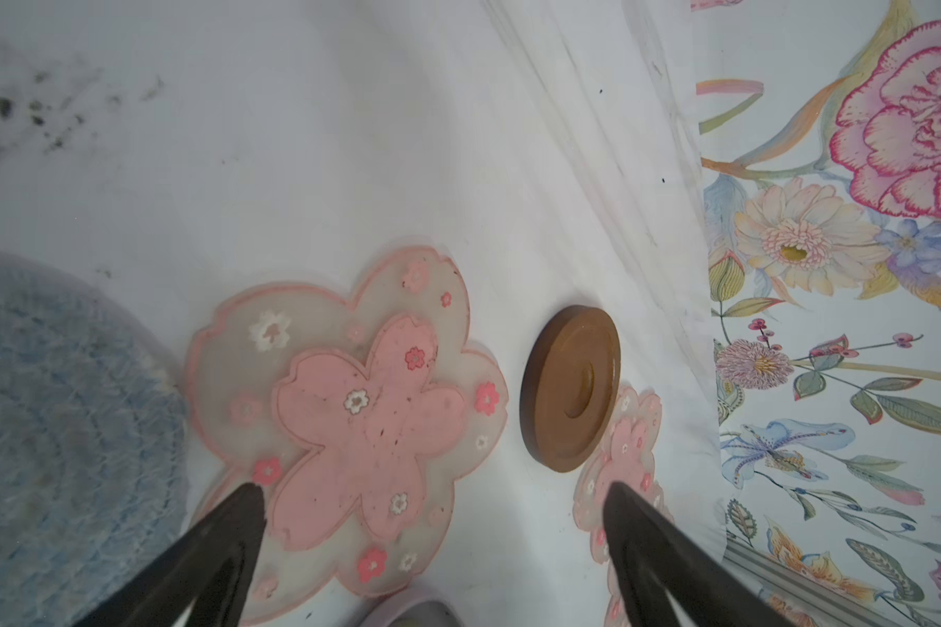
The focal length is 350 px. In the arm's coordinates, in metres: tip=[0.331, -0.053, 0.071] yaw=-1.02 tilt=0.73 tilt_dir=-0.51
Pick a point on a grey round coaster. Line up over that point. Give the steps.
Grey round coaster: at (45, 406)
Spot straight below the gripper: (334, 421)
Offset right in the image ≈ -0.078 m
Offset up in the image ≈ 0.026 m
Image right, in the arm's axes = (cos(yaw), sin(yaw)) = (cos(-1.02), sin(-1.02)) = (0.523, -0.852)
Image up, in the arm's axes = (-sin(yaw), cos(yaw)) = (0.852, 0.523)
Move = offset right * image right + offset up * image up = -0.078 * (0.523, -0.852) + 0.026 * (0.852, 0.523) = (-0.019, 0.080) m
Target = tip + move = (0.331, -0.053) + (-0.019, 0.080) = (0.312, 0.027) m
Length of the move = sqrt((-0.019)^2 + 0.080^2) = 0.082 m
Already lined up (within 0.02 m)? 0.082 >= 0.02, so no
